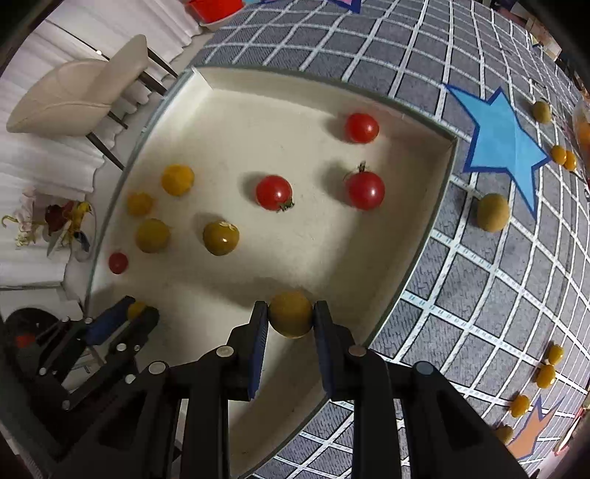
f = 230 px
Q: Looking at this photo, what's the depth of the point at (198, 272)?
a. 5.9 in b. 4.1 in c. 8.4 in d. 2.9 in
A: a
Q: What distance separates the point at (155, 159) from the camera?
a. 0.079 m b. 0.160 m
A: b
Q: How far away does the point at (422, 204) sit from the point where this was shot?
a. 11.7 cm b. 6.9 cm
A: a
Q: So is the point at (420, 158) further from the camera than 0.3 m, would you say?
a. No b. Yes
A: a
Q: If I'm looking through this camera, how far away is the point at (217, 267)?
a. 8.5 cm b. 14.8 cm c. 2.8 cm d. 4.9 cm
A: b
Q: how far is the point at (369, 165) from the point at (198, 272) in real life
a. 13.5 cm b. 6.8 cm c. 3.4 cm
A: a
